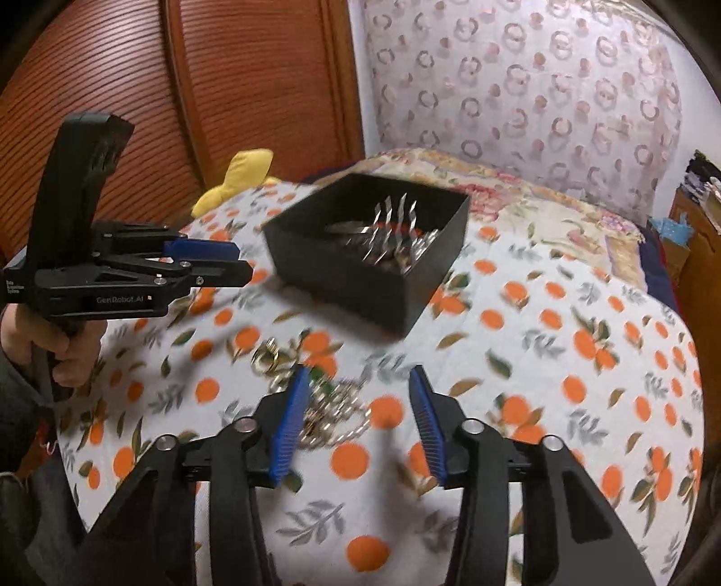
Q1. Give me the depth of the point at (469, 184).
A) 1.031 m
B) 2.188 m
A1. A)

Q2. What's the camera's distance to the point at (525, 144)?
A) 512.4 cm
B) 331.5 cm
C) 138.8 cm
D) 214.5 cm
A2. C)

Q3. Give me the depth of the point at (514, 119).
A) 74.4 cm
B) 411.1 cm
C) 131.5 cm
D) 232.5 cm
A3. C)

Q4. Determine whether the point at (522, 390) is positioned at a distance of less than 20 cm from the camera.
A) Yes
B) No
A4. A)

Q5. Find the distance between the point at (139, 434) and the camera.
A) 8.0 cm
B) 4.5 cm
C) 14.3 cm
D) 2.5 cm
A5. C)

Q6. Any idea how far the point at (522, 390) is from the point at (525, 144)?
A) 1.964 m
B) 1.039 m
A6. A)

